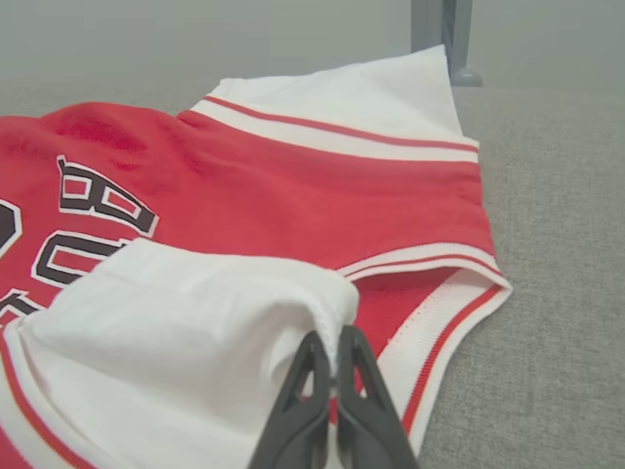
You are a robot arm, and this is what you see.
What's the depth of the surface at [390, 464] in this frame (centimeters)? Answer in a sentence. I'd estimate 6.1 centimeters.
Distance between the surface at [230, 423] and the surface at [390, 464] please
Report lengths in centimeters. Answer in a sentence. It comes to 6.6 centimeters.
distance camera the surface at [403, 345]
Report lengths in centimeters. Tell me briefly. Roughly 13.8 centimeters from the viewpoint.
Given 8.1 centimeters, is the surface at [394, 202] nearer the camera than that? No
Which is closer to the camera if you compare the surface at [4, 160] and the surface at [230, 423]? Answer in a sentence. It's the surface at [230, 423].
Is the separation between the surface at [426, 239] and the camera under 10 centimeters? No
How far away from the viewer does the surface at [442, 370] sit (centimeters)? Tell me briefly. About 13.1 centimeters.
